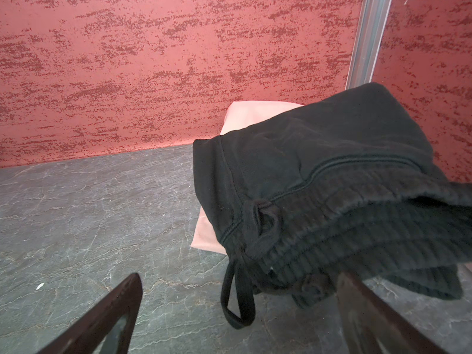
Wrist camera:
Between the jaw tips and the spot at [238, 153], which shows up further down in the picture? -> In the picture, the jaw tips appear further down.
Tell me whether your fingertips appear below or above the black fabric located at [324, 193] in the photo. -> In the photo, the fingertips are below the black fabric located at [324, 193].
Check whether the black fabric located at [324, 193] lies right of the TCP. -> Yes.
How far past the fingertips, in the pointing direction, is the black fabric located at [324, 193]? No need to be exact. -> The black fabric located at [324, 193] is 6 centimeters ahead.
